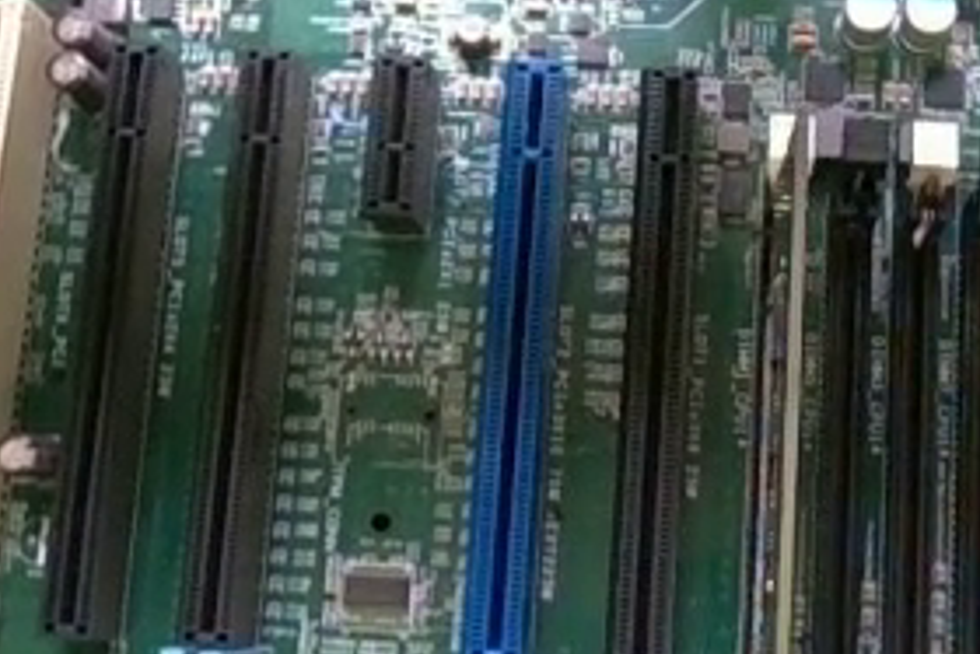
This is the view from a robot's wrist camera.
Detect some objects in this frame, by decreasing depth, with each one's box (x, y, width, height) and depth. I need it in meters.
black RAM slot: [360, 59, 81, 175]; 0.208 m
black PCIe slot: [182, 52, 130, 592]; 0.205 m
black PCIe slot: [46, 38, 140, 606]; 0.204 m

